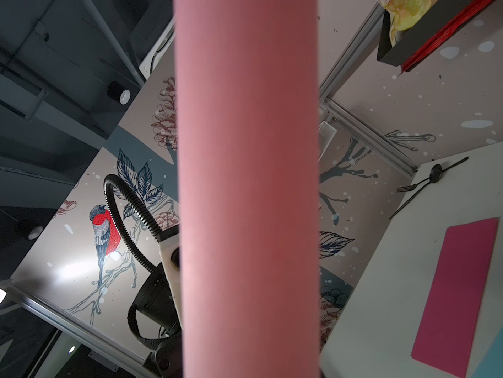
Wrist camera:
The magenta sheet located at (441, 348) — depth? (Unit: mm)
About 447 millimetres

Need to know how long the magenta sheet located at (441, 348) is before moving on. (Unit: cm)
About 29.4 centimetres

